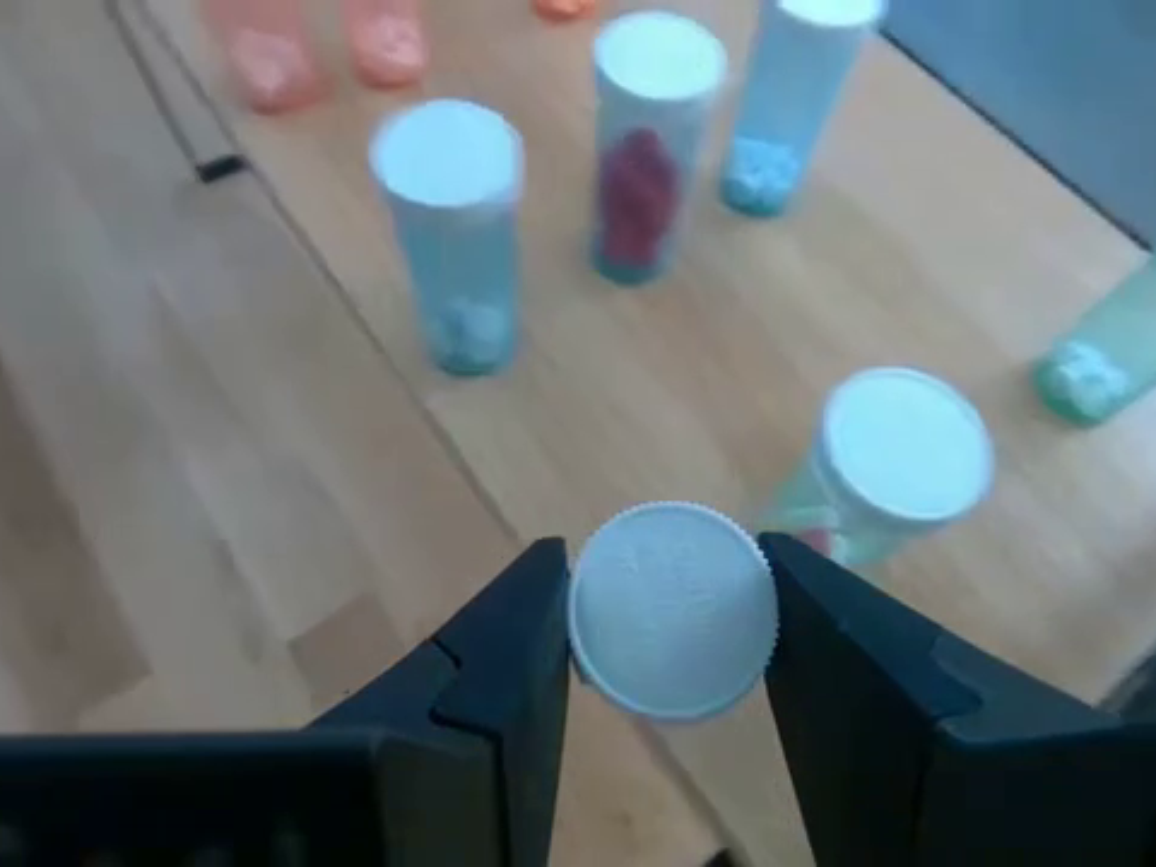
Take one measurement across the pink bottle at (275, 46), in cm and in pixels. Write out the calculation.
Actual size ~ 2.3 cm
Opposite edges: (227, 61), (308, 37)
Size in the image = sqrt((308 - 227)**2 + (61 - 37)**2) = 84 px
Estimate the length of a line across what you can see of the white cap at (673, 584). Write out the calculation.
Actual size ~ 2.5 cm
Opposite edges: (673, 504), (673, 718)
Size in the image = 718 - 504 = 214 px
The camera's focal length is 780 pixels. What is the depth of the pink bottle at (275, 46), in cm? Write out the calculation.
Depth = focal length * actual size / size in the image = 780 * 2.3 / 84 = 21.4 cm
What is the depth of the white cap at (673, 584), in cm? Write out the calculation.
Depth = focal length * actual size / size in the image = 780 * 2.5 / 214 = 9.1 cm
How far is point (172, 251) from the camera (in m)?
0.375
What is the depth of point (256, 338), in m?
0.359
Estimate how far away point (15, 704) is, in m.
0.283
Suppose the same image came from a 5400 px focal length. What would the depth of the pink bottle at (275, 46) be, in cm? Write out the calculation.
Depth = focal length * actual size / size in the image = 5400 * 2.3 / 84 = 147.9 cm
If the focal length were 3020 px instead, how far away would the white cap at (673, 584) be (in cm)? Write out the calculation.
Depth = focal length * actual size / size in the image = 3020 * 2.5 / 214 = 35.3 cm
